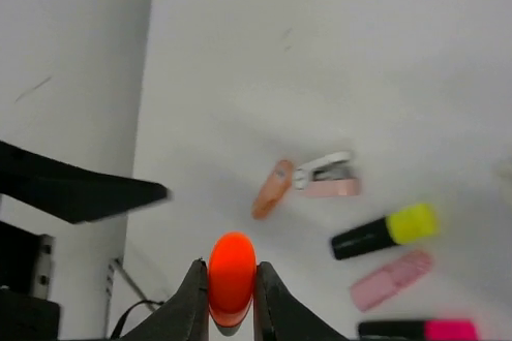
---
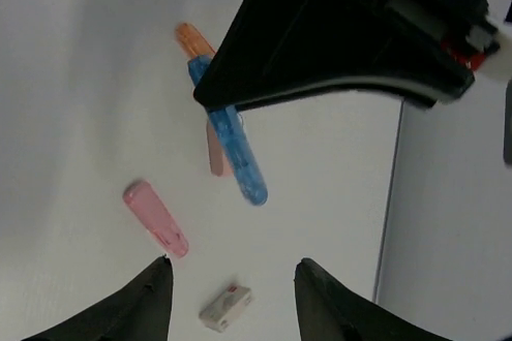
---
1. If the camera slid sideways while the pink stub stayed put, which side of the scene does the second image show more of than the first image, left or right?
right
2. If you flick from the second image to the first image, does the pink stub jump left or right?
right
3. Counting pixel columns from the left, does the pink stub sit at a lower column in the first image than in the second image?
no
